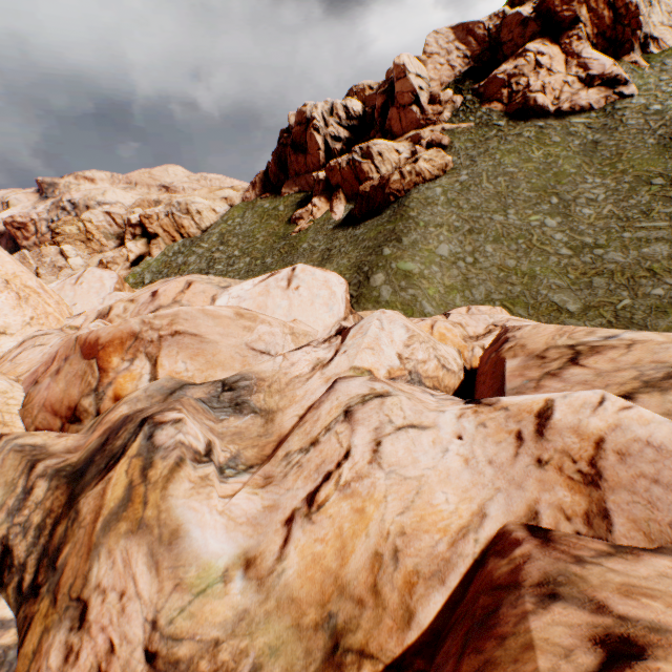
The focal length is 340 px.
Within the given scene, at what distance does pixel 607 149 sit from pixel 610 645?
42.4 meters

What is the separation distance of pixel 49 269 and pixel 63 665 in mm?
63122

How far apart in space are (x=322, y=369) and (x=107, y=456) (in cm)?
543

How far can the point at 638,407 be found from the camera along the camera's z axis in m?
5.12

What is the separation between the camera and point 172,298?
1370cm

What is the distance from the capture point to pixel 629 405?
5.21 meters

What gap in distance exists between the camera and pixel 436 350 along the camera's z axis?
35.1 ft

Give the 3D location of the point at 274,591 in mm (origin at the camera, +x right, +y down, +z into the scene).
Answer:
(-913, 3799, 4992)

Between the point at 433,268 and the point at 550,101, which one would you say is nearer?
the point at 433,268

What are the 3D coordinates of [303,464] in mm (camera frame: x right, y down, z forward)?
(-612, 2460, 6426)

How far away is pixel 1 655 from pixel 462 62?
63.8 meters

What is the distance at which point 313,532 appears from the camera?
17.8ft

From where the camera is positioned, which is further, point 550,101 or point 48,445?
point 550,101

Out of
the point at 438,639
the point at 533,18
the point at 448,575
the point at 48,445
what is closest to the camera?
the point at 438,639

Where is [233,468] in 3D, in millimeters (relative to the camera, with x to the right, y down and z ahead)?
(-2108, 2735, 6918)

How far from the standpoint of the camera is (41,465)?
6844 mm

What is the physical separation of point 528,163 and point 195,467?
131 feet

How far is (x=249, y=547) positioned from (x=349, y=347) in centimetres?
600

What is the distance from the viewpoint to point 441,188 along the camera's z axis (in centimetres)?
3359

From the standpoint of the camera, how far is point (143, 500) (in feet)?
18.6

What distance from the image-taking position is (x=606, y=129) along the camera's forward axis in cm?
3388

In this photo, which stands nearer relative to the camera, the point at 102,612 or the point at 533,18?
the point at 102,612

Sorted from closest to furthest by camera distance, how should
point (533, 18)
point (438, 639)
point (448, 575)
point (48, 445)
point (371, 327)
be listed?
point (438, 639), point (448, 575), point (48, 445), point (371, 327), point (533, 18)
